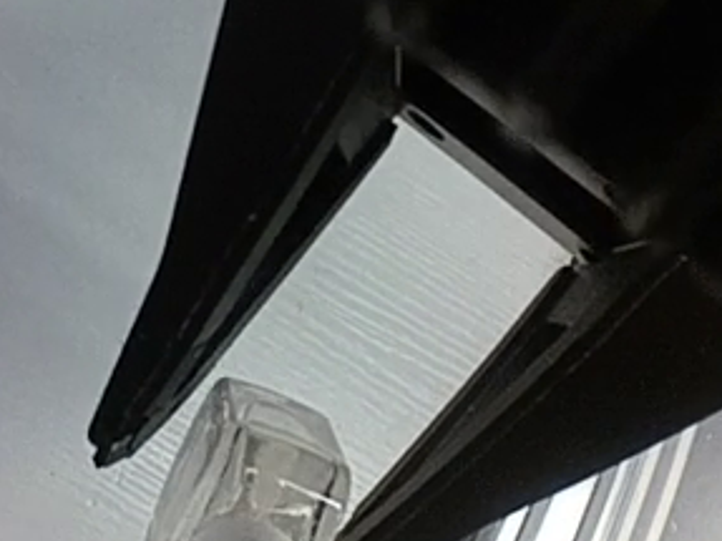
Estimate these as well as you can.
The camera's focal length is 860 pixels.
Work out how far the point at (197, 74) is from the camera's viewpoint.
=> About 34.3 centimeters.
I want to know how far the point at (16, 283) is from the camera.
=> About 29.6 centimeters.
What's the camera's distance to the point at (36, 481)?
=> About 28.5 centimeters.
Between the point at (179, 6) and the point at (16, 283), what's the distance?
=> About 13.7 centimeters.
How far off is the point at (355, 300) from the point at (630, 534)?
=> About 17.2 centimeters.
